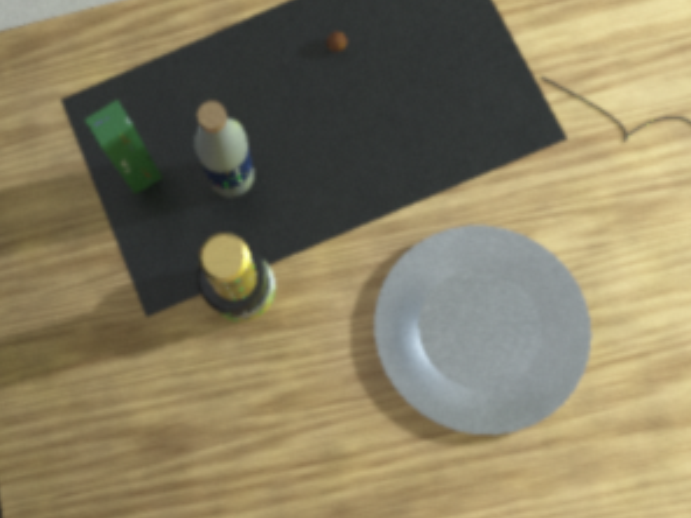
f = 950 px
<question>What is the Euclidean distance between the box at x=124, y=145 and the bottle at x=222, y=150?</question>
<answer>11.2 centimetres</answer>
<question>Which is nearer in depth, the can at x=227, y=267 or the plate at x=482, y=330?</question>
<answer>the can</answer>
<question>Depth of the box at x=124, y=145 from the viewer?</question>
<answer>104.9 centimetres</answer>
